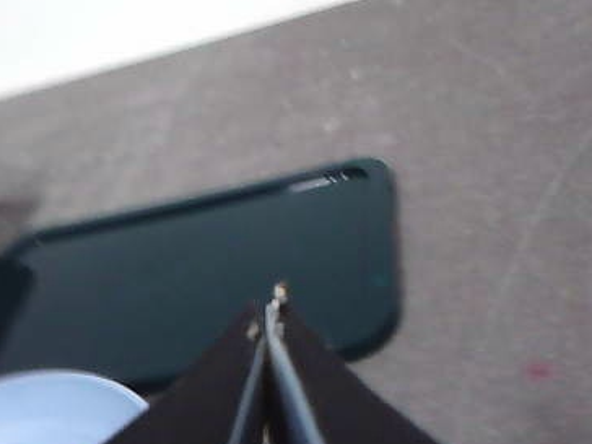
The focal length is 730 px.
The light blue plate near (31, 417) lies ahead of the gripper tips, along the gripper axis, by 161mm.
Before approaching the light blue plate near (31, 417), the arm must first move 108mm to the left and 152mm down.
